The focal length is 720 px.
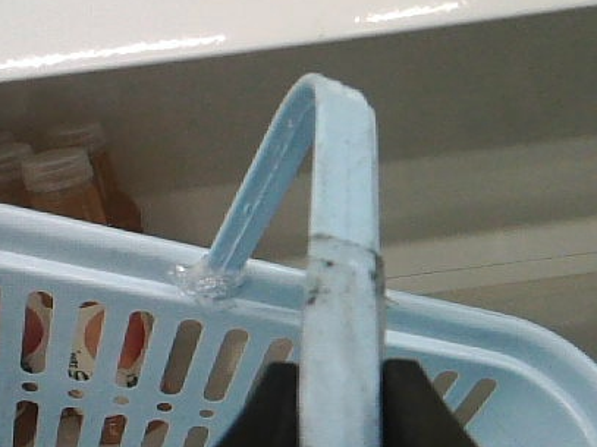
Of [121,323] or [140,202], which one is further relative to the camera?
[140,202]

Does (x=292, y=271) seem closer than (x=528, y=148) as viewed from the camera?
Yes

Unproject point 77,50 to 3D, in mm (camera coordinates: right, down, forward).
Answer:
(-65, -51, 220)

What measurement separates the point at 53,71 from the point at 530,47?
408 mm

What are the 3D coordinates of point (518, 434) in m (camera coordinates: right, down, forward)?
(0.088, 0.085, 0.285)

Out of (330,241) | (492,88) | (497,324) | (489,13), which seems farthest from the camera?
(492,88)

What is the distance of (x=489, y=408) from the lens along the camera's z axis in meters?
0.295

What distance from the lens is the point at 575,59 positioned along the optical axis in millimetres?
541

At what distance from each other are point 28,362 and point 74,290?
48 mm

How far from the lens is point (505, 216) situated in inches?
24.17

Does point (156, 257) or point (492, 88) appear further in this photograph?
point (492, 88)

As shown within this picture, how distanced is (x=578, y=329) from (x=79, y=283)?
15.71 inches

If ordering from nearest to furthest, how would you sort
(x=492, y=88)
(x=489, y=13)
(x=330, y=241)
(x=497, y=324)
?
1. (x=330, y=241)
2. (x=489, y=13)
3. (x=497, y=324)
4. (x=492, y=88)

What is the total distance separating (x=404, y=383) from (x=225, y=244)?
0.377ft

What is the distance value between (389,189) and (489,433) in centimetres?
30.9

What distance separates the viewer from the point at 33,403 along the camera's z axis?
0.304 m

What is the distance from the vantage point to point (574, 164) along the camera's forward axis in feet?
1.958

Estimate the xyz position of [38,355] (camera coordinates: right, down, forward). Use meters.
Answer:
(-0.098, 0.050, 0.281)

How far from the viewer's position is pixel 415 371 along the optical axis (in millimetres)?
117

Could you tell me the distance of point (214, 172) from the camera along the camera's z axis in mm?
586

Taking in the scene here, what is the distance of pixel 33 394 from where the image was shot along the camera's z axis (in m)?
0.288

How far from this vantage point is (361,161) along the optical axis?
12.5cm

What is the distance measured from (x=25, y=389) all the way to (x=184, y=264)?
0.089 m
